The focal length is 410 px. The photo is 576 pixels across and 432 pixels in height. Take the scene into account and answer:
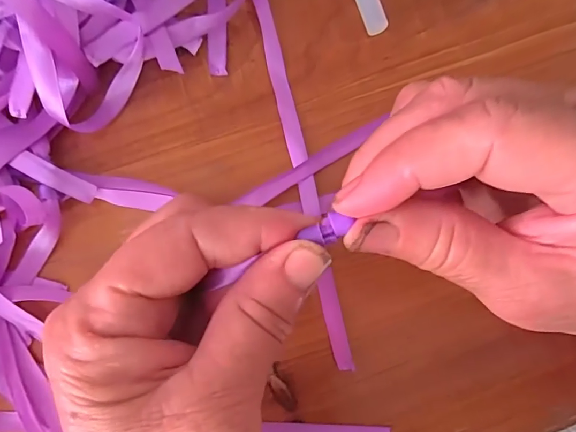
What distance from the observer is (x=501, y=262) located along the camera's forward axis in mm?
119

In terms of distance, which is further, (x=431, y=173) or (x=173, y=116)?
(x=173, y=116)

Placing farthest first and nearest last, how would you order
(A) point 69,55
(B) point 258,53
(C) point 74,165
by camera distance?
(B) point 258,53, (C) point 74,165, (A) point 69,55

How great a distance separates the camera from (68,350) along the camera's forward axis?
0.334 ft

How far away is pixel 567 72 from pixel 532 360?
0.176m

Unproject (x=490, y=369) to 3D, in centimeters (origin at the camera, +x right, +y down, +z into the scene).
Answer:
(11.7, 9.0, 22.9)

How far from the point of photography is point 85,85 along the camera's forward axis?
0.203m

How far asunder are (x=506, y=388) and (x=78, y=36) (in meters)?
0.287

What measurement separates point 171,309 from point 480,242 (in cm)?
9.5

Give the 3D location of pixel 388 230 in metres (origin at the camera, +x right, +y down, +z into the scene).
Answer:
(0.029, 0.005, 0.120)

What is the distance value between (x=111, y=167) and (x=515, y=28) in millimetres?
245

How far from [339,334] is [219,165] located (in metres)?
0.111

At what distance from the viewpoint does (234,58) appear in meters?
0.230

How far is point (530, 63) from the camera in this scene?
25.6 cm

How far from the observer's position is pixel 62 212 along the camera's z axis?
0.200m

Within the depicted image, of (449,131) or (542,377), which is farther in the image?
(542,377)

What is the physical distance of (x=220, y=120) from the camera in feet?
0.735

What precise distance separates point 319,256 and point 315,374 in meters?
0.119

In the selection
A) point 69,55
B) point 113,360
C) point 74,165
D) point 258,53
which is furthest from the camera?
point 258,53

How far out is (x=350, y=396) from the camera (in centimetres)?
21.7

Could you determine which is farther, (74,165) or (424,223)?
(74,165)

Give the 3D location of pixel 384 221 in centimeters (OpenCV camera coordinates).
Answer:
(2.8, 0.2, 11.8)

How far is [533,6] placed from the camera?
0.262 meters
